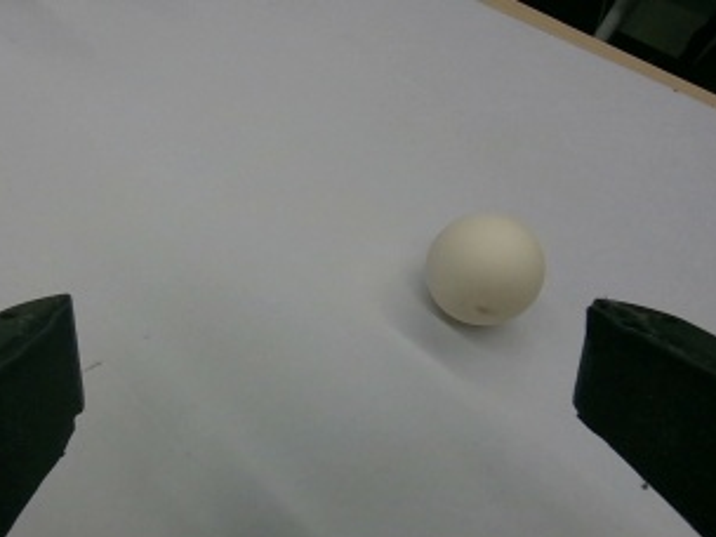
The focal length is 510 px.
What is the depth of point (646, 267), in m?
0.228
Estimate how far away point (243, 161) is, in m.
0.232
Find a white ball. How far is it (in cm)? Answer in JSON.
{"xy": [484, 257], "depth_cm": 17.0}
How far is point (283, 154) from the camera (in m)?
0.239
